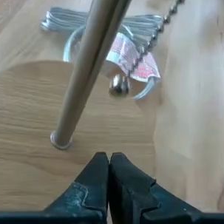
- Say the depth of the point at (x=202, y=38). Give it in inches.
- 14.4 in
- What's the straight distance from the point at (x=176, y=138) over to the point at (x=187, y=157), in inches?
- 0.8 in
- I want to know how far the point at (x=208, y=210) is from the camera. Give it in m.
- 0.224 m
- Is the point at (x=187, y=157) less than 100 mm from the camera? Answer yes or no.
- no
